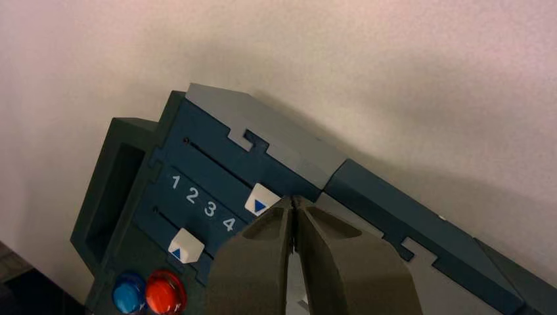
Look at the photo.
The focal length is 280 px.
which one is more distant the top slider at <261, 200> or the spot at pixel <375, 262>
I think the top slider at <261, 200>.
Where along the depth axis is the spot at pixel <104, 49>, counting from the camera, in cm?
30.1 cm from the camera.
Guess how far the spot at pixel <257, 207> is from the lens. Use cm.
It's roughly 14.3 cm from the lens.
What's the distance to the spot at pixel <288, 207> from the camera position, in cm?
It's about 12.1 cm away.
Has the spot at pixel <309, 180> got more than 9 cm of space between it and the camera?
Yes.
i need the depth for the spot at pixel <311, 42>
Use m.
That's 0.221 m.
